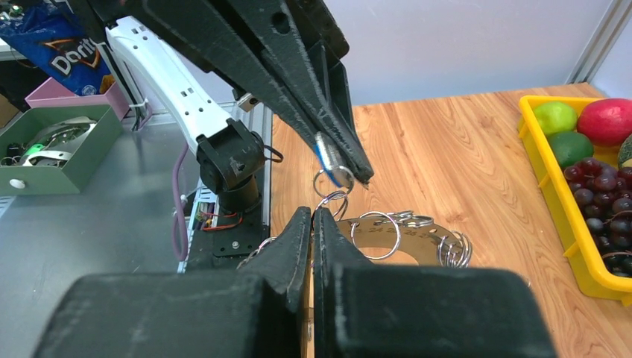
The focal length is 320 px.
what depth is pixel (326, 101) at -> 152 mm.
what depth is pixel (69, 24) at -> 607 mm.
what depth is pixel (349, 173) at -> 136 mm.
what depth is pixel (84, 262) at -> 475 mm.
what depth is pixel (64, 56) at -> 619 mm.
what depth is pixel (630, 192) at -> 385 mm.
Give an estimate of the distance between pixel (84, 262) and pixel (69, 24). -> 456 mm.
